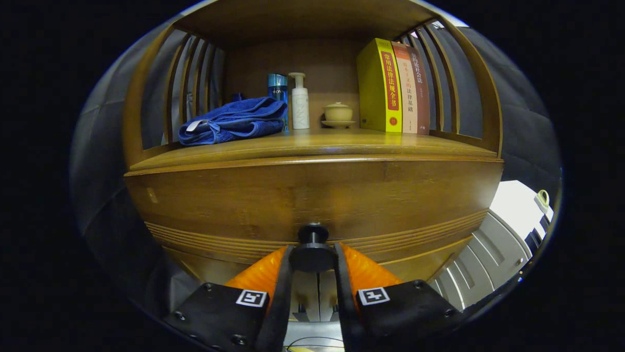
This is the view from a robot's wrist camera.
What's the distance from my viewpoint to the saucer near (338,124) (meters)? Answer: Roughly 0.414 meters.
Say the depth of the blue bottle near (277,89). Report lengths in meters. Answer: I'd say 0.396 meters.
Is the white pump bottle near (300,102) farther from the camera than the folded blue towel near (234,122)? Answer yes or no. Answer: Yes
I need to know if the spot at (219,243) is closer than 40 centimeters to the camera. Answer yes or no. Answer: Yes
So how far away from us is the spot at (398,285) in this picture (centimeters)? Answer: 6.1 centimeters or so.
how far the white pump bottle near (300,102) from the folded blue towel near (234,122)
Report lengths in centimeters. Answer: That's roughly 27.7 centimeters.
